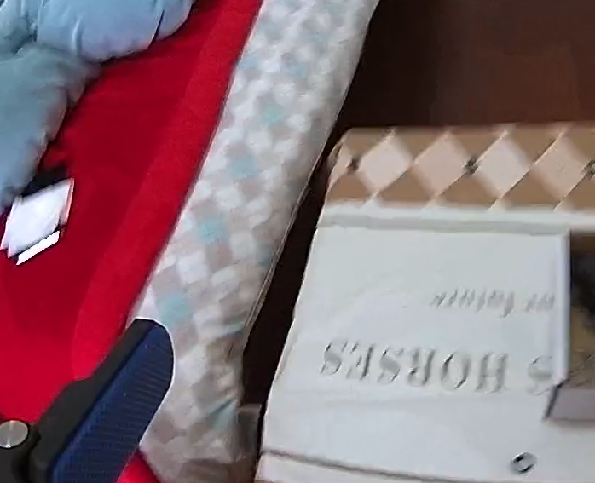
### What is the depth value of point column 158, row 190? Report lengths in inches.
20.6

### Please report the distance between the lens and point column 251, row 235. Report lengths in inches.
20.9

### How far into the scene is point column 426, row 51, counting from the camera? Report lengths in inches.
54.5

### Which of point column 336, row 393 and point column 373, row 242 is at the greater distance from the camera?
point column 373, row 242

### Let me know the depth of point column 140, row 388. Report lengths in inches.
4.1

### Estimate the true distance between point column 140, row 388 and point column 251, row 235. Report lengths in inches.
16.9

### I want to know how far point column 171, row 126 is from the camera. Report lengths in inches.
22.8

